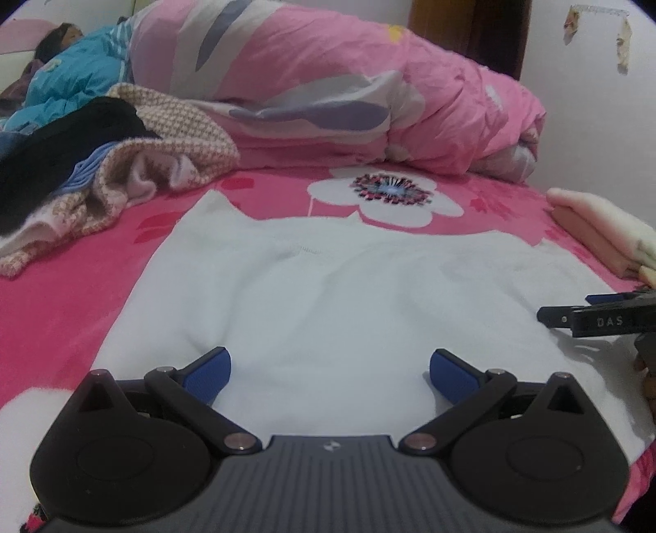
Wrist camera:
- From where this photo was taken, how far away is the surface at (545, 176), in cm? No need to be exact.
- 144 centimetres
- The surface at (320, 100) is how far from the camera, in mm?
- 400 millimetres
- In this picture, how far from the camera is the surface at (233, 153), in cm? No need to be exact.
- 40 centimetres
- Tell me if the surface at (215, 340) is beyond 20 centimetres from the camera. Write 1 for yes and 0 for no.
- 0
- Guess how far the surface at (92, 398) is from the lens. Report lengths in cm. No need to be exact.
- 7 centimetres
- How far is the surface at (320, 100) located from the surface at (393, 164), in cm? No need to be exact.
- 23 centimetres
